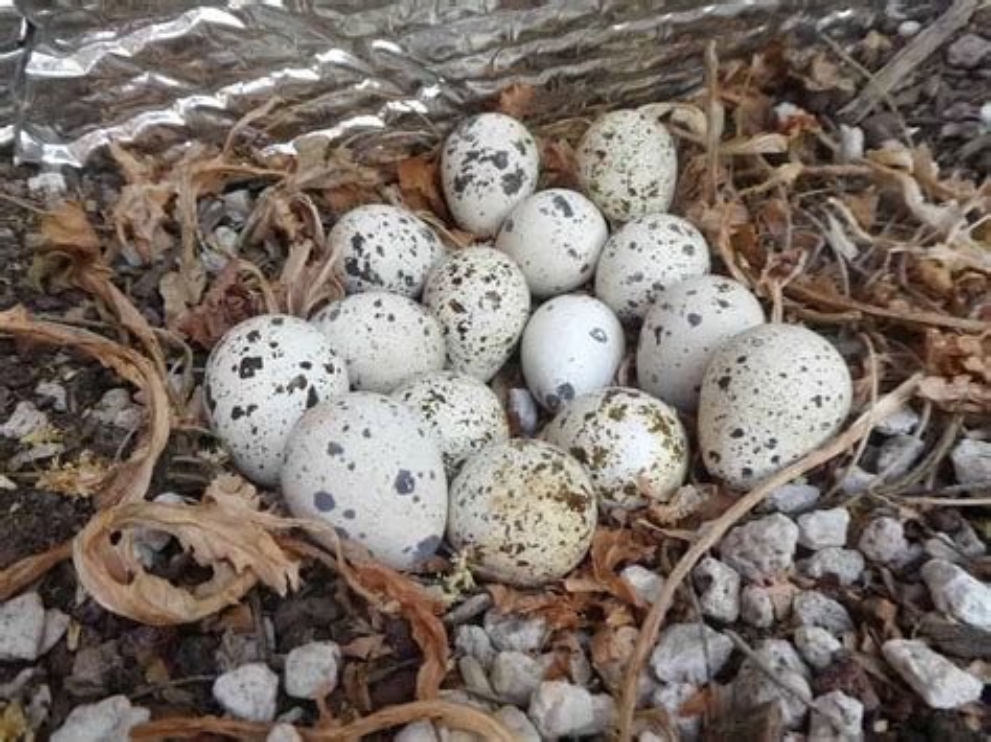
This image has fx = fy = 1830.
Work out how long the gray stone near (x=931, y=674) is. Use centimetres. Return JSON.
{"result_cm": 1.7}
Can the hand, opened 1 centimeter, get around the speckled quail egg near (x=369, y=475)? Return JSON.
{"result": false}
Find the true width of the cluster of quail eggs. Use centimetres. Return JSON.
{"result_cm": 11.1}
